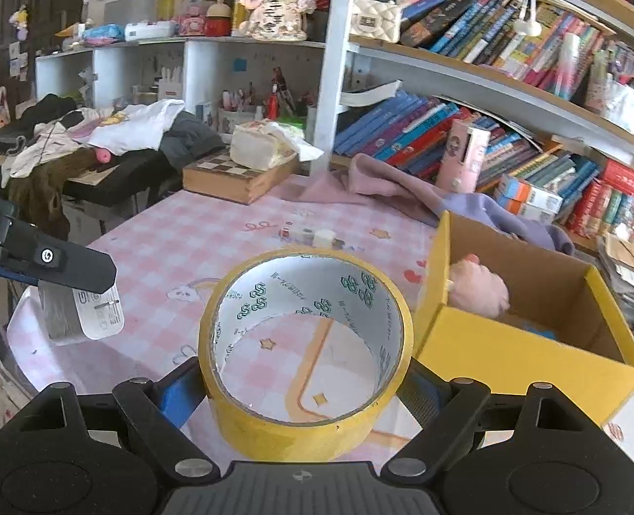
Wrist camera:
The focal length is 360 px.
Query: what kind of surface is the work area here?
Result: table with a pink checked cover
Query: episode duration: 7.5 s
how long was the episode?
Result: 7.5 s
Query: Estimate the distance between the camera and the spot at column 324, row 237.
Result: approx. 52.8cm
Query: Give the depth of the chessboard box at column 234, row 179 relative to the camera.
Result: approx. 61.9cm
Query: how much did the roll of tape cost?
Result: Can't tell the price of the tape from a photo.
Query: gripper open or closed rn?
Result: open, fingers apart
